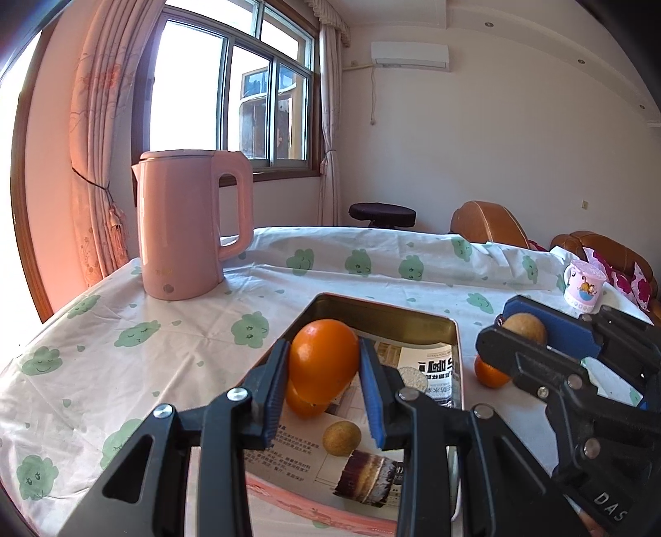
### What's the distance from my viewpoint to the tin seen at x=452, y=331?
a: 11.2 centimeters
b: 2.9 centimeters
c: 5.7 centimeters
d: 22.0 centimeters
d

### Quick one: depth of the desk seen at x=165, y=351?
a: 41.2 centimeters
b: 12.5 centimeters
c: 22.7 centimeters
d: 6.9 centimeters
c

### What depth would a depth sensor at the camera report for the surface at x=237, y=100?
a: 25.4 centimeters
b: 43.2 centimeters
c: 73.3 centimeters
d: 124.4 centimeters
d

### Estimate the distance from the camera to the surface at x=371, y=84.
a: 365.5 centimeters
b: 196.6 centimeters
b

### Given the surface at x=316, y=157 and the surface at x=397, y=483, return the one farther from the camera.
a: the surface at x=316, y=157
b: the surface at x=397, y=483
a

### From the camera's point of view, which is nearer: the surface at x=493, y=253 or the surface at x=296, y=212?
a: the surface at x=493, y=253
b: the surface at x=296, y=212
a

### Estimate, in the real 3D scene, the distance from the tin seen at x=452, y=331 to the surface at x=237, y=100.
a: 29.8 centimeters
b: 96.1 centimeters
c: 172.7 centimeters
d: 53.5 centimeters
c

